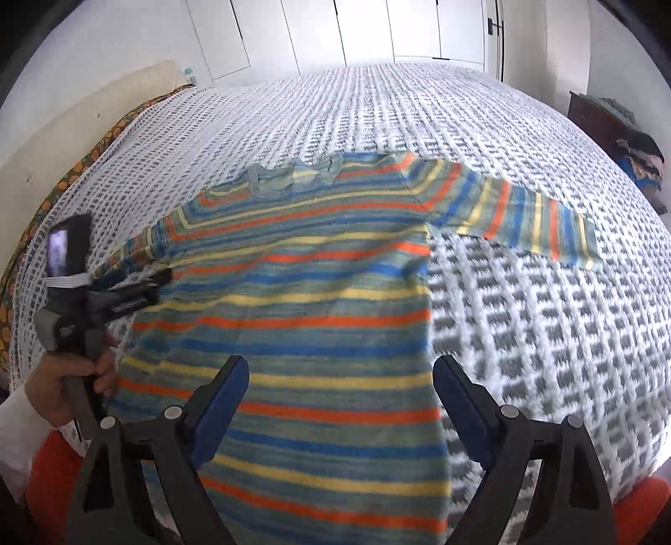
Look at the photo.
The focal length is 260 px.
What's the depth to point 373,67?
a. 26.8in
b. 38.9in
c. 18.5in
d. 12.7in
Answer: b. 38.9in
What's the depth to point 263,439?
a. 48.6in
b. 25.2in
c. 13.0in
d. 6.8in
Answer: d. 6.8in
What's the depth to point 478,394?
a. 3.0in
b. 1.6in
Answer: a. 3.0in
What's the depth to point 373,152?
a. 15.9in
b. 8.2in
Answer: a. 15.9in
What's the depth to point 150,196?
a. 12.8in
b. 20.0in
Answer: b. 20.0in
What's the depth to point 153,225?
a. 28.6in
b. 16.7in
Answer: b. 16.7in
